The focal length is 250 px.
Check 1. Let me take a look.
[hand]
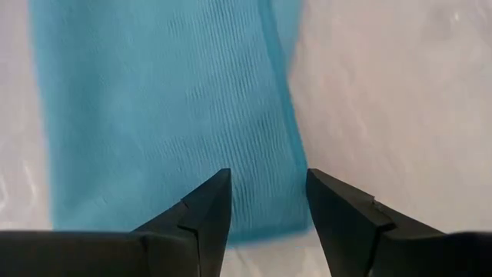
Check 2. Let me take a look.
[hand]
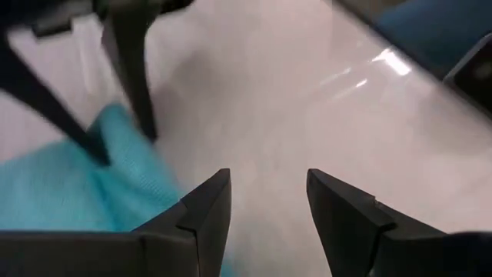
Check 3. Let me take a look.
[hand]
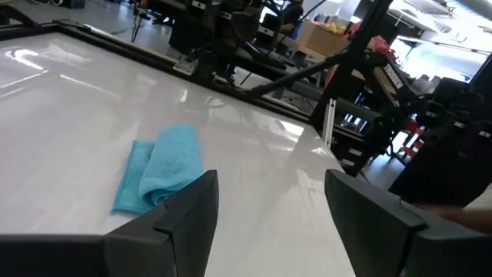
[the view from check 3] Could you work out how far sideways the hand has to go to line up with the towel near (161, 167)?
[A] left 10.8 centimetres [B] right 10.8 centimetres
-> A
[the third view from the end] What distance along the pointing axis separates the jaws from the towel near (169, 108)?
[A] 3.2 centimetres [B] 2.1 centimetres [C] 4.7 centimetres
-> C
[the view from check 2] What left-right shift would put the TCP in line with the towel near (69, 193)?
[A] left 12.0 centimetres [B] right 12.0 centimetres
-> A
